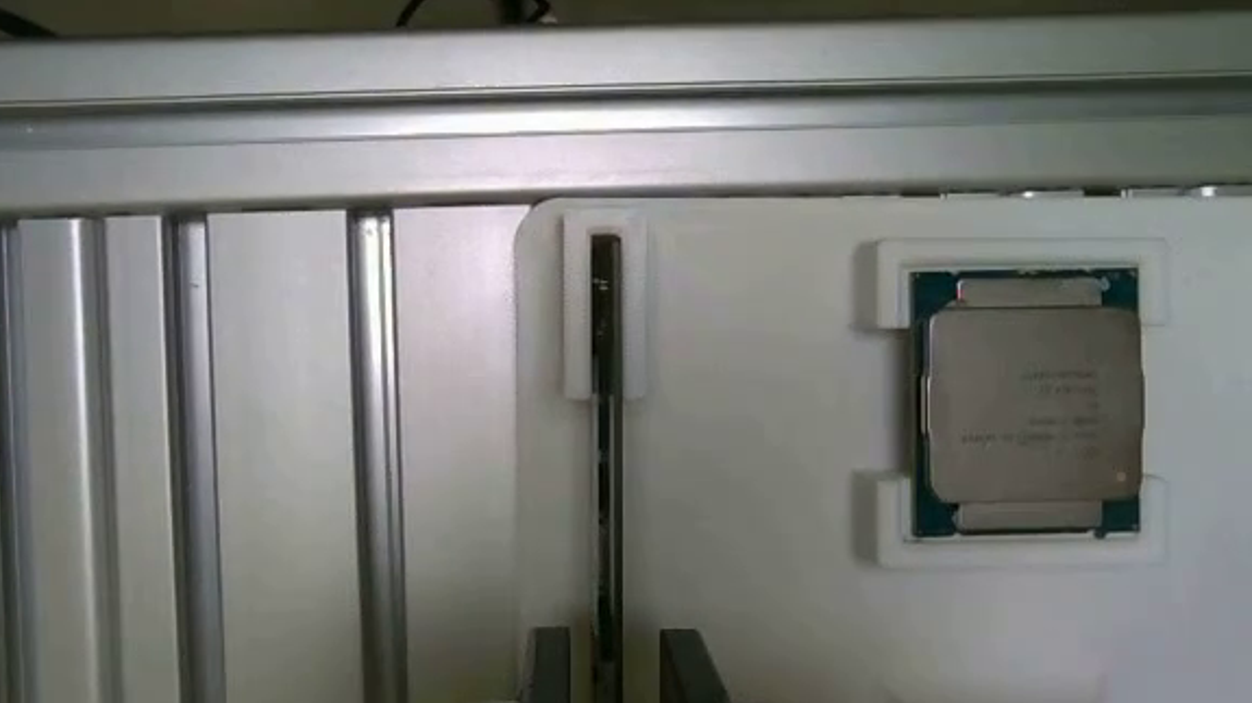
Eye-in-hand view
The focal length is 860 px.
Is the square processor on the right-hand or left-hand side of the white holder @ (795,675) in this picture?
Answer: right
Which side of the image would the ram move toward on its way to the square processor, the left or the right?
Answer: right
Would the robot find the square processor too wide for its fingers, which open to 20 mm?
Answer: yes
